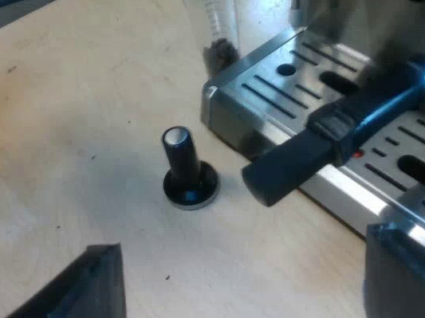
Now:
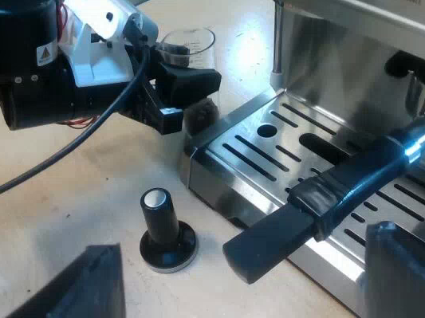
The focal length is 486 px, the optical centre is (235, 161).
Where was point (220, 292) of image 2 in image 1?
[241, 227]
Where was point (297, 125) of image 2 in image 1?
[317, 63]
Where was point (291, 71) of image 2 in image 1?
[311, 7]
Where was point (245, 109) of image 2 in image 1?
[264, 49]
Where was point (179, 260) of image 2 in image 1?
[202, 197]
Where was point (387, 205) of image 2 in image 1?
[410, 139]
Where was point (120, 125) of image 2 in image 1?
[139, 71]
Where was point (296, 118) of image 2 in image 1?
[316, 57]
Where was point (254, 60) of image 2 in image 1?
[274, 2]
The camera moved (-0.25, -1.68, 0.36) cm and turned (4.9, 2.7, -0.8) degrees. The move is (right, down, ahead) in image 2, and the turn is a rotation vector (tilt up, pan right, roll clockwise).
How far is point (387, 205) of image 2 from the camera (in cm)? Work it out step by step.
Match in image 1: (410, 139)
Lens distortion: small
With the camera's turn undone = (410, 139) rotated by (-4.9, -2.7, 0.8) degrees = (385, 183)
Parallax in y = 183 − 205 = -22 px
Pixels from centre = 183 − 161 = 22 px
Depth = (focal length × move down − pixels from centre × move ahead) / parallax = (486 × (-1.68) − 22 × 0.36) / (-22) = (-816.48 − 7.92) / (-22) = -824.4 / (-22) = 37.5 cm
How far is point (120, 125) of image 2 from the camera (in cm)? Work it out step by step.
Match in image 1: (139, 71)
Lens distortion: small
With the camera's turn undone = (139, 71) rotated by (-4.9, -2.7, 0.8) degrees = (117, 111)
Parallax in y = 111 − 125 = -14 px
Pixels from centre = 111 − 161 = -50 px
Depth = (focal length × move down − pixels from centre × move ahead) / parallax = (486 × (-1.68) − (-50) × 0.36) / (-14) = (-816.48 − (-18)) / (-14) = -798.48 / (-14) = 57.0 cm
